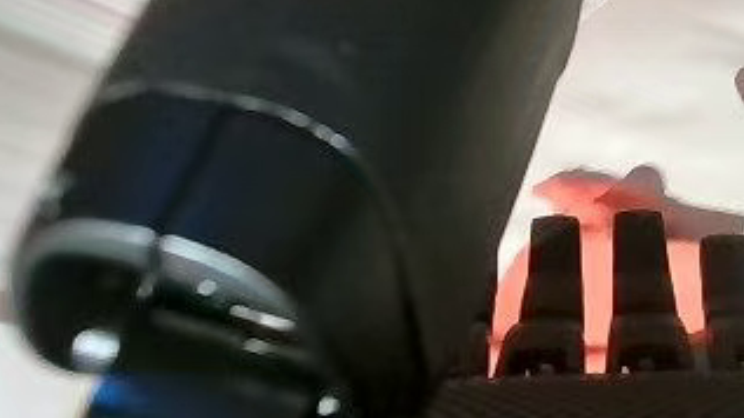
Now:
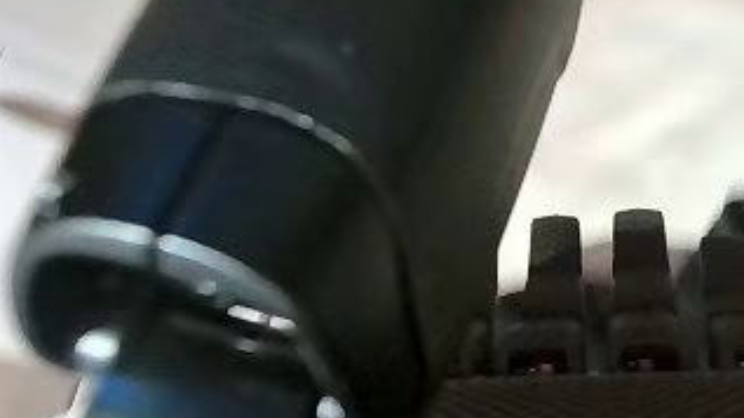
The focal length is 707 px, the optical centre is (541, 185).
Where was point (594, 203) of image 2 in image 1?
hidden
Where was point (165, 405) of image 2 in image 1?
on the gripper
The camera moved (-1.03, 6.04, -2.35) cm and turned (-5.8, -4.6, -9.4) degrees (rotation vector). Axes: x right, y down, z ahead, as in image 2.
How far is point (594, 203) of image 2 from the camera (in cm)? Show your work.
Same point in image 1: hidden, so can't triangulate
Depth ≈ 51.0 cm
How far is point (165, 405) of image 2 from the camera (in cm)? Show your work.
Same point in image 1: it moves with the camera, so can't triangulate
Depth ≈ 5.7 cm
